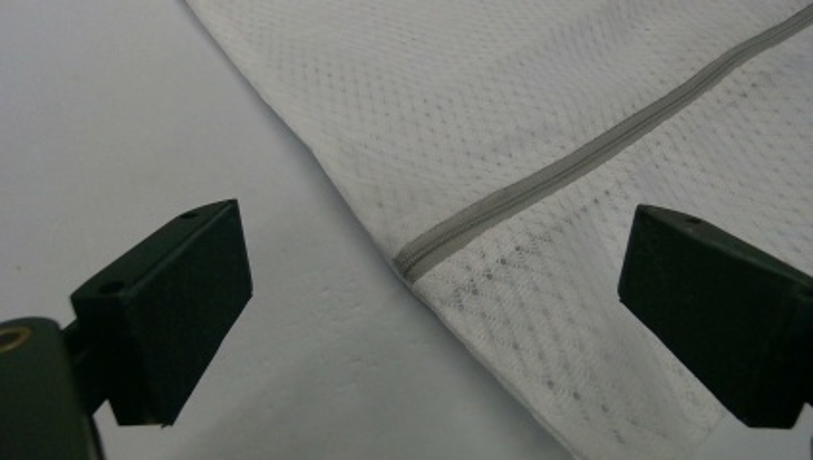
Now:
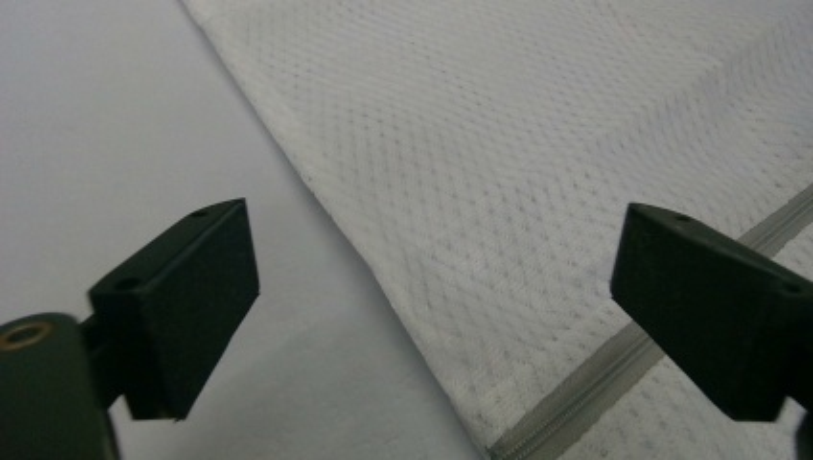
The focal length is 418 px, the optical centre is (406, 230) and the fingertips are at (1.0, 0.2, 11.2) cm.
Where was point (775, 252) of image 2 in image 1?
[651, 129]
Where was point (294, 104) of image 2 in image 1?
[258, 48]
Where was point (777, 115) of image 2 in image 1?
[669, 31]
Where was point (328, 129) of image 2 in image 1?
[285, 63]
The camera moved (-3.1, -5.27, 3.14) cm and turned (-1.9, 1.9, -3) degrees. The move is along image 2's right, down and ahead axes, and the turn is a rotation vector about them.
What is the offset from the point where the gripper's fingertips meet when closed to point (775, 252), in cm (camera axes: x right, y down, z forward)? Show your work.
Match in image 1: (651, 129)
Lens distortion: small
Without the rotation = (651, 129) rotated by (1.9, -1.9, 3) degrees = (640, 129)
Disparity in x = 640 − 775 = -135 px
Pixels from centre = 640 − 406 = 234 px
Depth = (focal length × move right − pixels from centre × move ahead) / disparity = (418 × (-3.1) − 234 × 3.14) / (-135) = (-1295.8 − 734.76) / (-135) = -2030.56 / (-135) = 15.0 cm
Right of the camera ≈ 13.4 cm
Down from the camera ≈ 0.8 cm
Offset = (right, down, depth) − fingertips = (13.4, 0.8, 15.0) − (1.0, 0.2, 11.2) = (12.4, 0.6, 3.8) cm
Would closing now pinch that exact spot? no
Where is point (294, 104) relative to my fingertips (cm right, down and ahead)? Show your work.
Match in image 1: (258, 48)
Lens distortion: small
Without the rotation = (258, 48) rotated by (1.9, -1.9, 3) degrees = (250, 21)
Disparity in y = 21 − 104 = -83 px
Pixels from centre = 21 − 230 = -209 px
Depth = (focal length × move down − pixels from centre × move ahead) / disparity = (418 × (-5.27) − (-209) × 3.14) / (-83) = (-2202.86 − (-656.26)) / (-83) = -1546.6 / (-83) = 18.6 cm
Right of the camera = (x − centre x) × depth / focal length = (294 − 406) × 18.6 / 418 = -5.0 cm
Down from the camera = (y − centre y) × depth / focal length = (104 − 230) × 18.6 / 418 = -5.6 cm
Offset = (right, down, depth) − fingertips = (-5.0, -5.6, 18.6) − (1.0, 0.2, 11.2) = (-6.0, -5.8, 7.4) cm
Would closing now pinch that exact spot? no
